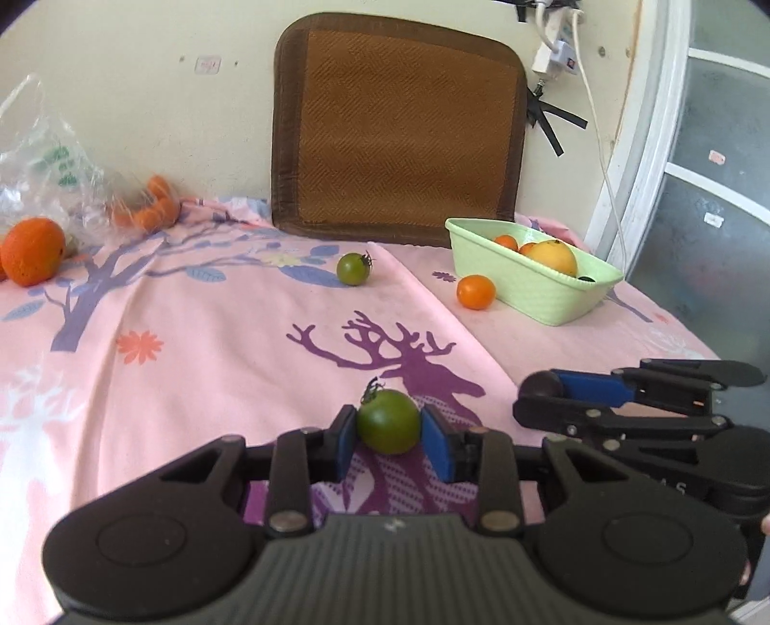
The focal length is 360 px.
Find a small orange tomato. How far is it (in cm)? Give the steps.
Position in the image: (477, 292)
Opposite edges: (476, 275), (476, 309)
Size in the image = 309 − 275 = 34 px
Real size ≈ 3.0 cm
Depth = focal length × real size / size in the image = 360 × 3.0 / 34 = 31.8 cm
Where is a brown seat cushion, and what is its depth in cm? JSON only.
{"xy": [399, 122], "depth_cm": 44.7}
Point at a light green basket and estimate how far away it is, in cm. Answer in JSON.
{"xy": [554, 298], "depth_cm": 29.1}
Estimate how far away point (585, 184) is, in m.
0.63
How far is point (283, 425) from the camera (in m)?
0.16
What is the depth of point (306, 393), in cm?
18.4
